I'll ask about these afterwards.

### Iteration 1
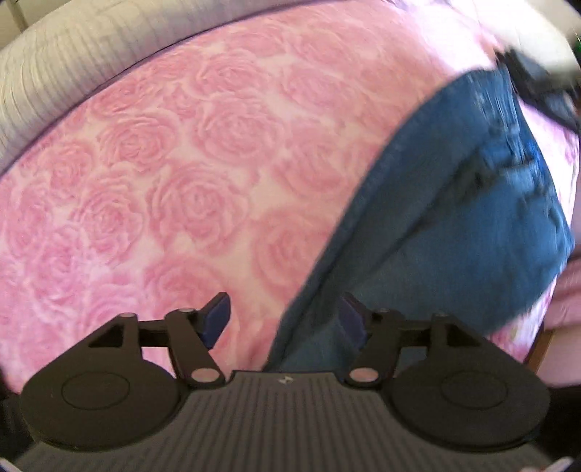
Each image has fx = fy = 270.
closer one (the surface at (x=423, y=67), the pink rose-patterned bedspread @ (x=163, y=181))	The pink rose-patterned bedspread @ (x=163, y=181)
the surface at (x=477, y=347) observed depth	62 mm

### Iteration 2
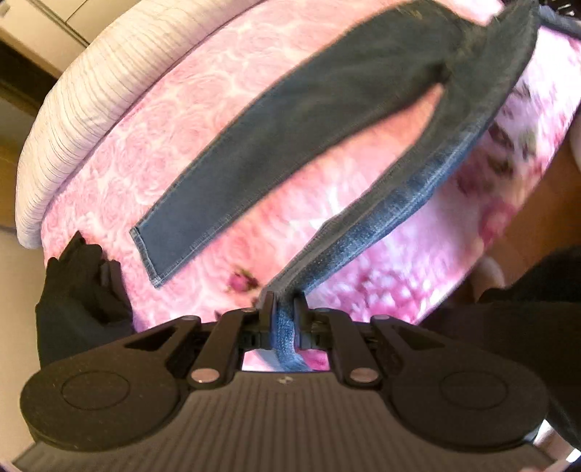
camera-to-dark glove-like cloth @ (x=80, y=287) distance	392 mm
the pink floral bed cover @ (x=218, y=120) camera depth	497 mm
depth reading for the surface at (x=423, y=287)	319 mm
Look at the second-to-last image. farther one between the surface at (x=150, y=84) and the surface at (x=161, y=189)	The surface at (x=150, y=84)
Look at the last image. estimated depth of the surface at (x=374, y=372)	61 mm
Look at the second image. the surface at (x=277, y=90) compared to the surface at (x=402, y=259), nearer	The surface at (x=402, y=259)
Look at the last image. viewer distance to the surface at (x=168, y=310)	427 mm
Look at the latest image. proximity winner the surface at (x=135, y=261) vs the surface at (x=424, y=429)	The surface at (x=424, y=429)
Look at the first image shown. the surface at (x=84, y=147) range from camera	317 mm
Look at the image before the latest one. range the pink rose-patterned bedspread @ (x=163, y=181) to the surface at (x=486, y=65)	786 mm
